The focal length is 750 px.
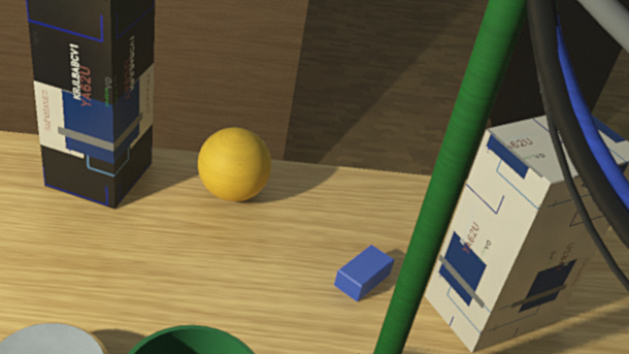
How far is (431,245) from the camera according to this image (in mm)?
422

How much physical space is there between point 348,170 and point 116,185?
0.766 ft

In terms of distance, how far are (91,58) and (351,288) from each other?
27.4cm

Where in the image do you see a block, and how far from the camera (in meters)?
(363, 272), 0.612 meters

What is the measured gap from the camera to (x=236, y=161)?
2.105 ft

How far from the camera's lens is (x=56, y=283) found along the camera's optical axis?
1.889 feet

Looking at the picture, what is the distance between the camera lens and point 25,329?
49.5cm

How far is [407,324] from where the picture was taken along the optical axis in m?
0.465

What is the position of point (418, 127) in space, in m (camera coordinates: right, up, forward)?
(0.341, 0.163, 2.513)

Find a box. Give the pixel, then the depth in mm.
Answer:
(93,63), 565 mm

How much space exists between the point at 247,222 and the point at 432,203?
289mm

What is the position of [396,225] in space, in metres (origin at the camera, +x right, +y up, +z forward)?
(0.075, -0.045, 0.695)

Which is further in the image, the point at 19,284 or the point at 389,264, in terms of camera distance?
the point at 389,264

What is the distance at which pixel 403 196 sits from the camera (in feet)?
2.396

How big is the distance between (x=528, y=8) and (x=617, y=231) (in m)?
0.115

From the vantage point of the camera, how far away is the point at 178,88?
1828 mm

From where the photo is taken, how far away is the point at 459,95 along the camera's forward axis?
1.218ft
